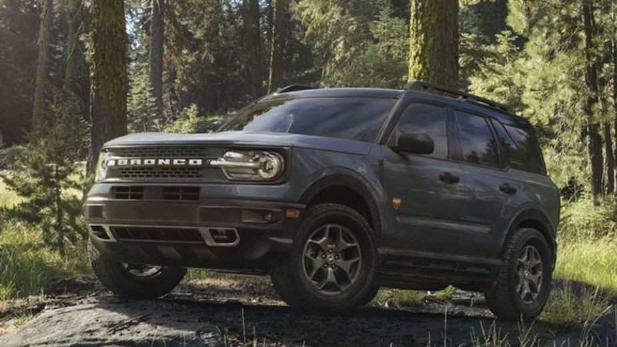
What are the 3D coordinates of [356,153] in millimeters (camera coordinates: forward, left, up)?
(5629, -372, 153)

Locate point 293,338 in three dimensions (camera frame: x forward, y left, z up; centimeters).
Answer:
(497, 11, -113)

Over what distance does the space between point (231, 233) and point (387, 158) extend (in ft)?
5.06

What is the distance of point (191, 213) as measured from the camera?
5062 mm

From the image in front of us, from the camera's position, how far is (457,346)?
5480 millimetres

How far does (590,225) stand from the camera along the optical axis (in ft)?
52.9

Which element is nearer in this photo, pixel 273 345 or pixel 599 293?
pixel 273 345

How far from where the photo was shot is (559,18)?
18062 millimetres

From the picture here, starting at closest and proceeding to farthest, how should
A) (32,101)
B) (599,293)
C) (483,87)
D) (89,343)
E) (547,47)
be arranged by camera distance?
1. (89,343)
2. (599,293)
3. (547,47)
4. (483,87)
5. (32,101)

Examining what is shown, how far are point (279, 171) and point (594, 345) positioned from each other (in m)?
3.24

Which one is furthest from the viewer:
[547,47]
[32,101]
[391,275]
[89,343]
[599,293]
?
[32,101]

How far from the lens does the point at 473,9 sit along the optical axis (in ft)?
176

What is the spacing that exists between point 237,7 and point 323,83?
1381cm

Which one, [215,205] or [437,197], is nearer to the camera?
[215,205]

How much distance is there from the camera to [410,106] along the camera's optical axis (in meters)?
6.35

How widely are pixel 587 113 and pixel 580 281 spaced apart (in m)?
9.33

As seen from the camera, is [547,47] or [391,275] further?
[547,47]

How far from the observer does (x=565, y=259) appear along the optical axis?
11.6 metres

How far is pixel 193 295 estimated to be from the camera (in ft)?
24.9

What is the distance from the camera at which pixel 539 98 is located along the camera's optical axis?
18.4 m

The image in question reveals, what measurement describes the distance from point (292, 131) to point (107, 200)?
5.13 ft

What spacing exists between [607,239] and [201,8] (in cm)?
2586

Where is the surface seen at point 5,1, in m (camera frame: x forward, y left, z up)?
(47.97, 20.01, 11.39)
